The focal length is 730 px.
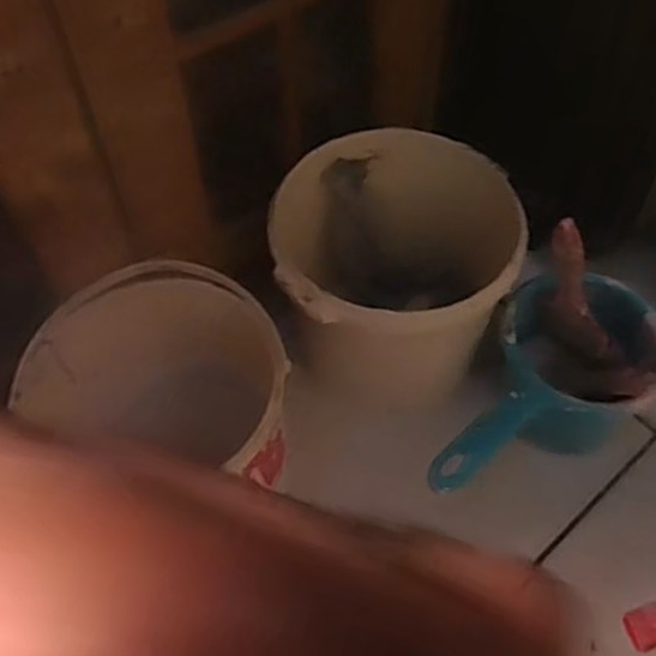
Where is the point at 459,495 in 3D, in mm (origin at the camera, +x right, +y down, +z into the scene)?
(122, 153, 682)

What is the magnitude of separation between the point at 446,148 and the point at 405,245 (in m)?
0.110

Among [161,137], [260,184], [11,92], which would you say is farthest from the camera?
[260,184]

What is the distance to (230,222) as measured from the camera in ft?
2.215

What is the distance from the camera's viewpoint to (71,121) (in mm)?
476

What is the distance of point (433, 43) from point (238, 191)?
22.5cm

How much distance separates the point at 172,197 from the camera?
1.850ft

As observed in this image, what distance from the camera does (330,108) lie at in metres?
0.640

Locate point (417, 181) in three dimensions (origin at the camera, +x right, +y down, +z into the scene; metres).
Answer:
(0.084, -0.136, 0.665)

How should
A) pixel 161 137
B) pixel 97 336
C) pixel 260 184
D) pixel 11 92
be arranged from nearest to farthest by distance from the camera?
pixel 11 92
pixel 161 137
pixel 97 336
pixel 260 184

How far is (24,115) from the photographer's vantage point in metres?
0.452

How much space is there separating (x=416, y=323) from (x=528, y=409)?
0.125m

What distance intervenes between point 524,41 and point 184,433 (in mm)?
489

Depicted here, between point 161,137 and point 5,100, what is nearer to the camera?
point 5,100

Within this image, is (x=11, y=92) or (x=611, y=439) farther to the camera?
(x=611, y=439)

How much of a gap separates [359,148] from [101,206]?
232 millimetres

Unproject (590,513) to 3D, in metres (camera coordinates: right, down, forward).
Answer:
(0.240, 0.169, 0.667)

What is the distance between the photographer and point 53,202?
0.506 metres

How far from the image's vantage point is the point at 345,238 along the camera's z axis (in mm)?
705

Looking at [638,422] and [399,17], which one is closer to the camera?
[399,17]

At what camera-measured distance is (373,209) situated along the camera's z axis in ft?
2.244

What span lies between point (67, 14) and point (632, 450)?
587 millimetres

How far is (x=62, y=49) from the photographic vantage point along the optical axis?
17.33 inches
